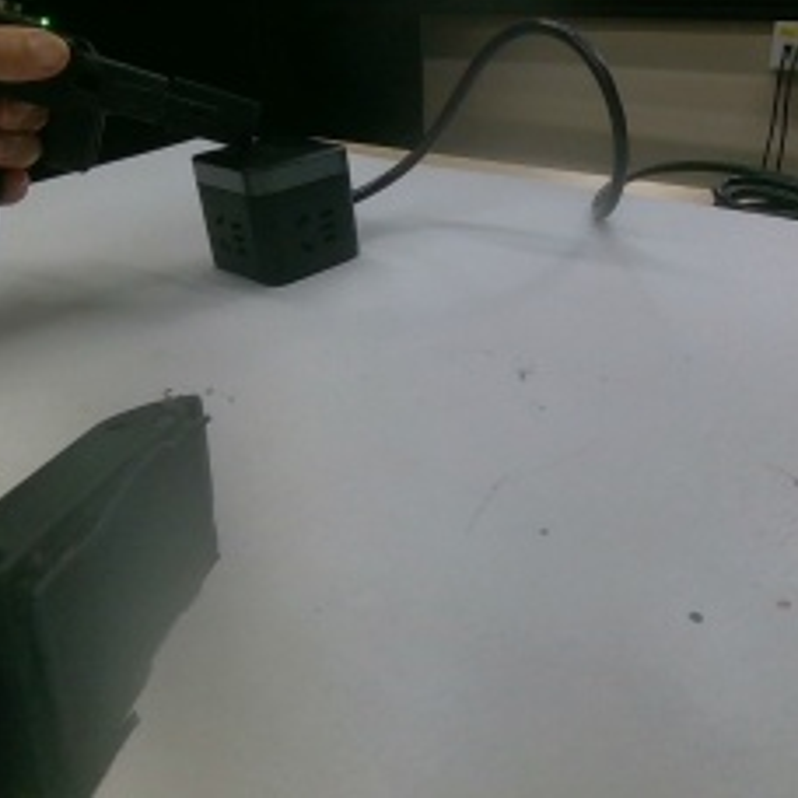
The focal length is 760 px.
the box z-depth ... 13.8 inches
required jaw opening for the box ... 2.8 inches
